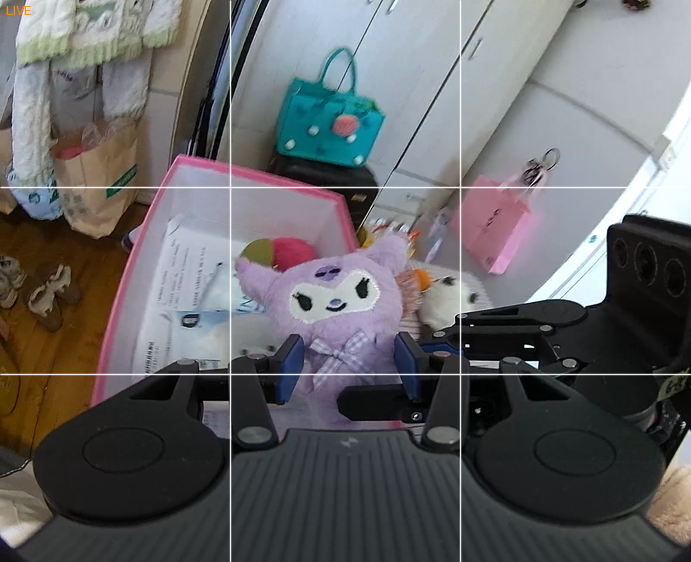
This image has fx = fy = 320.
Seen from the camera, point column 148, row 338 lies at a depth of 10.3 in.
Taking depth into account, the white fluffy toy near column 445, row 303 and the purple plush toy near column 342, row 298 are 11.8 in apart.
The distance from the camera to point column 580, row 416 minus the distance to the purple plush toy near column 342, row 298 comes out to -4.6 in.
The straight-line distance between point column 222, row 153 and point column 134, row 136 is 13.2 in.
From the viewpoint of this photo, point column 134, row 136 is 33.8 in away.
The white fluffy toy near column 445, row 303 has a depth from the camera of 17.1 in.
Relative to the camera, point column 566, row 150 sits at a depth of 34.8 in.
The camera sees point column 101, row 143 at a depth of 27.1 in.
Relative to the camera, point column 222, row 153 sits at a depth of 40.4 in.
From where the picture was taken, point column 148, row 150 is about 40.4 in away.
